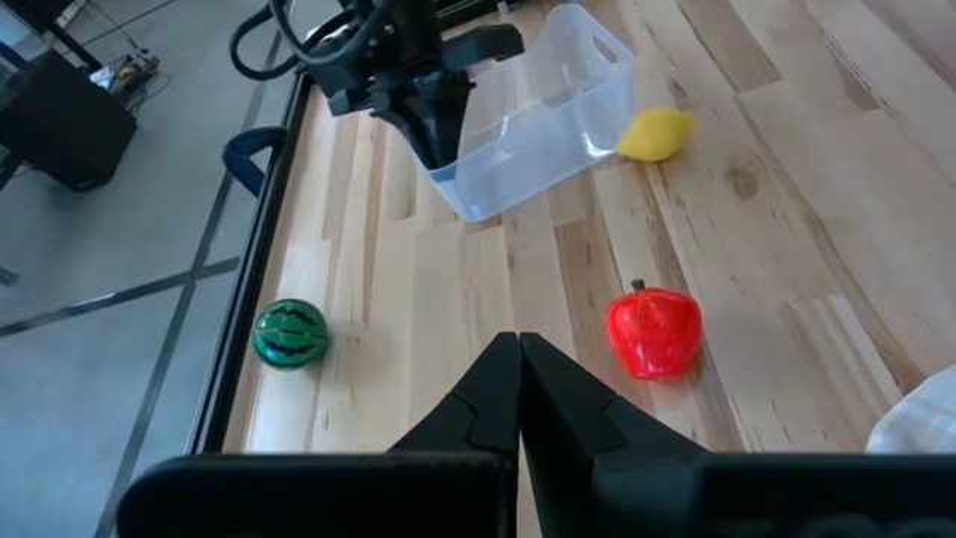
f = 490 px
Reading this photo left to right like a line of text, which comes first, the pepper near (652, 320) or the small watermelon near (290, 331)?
The small watermelon
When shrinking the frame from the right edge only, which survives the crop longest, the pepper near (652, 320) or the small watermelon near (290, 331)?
The small watermelon
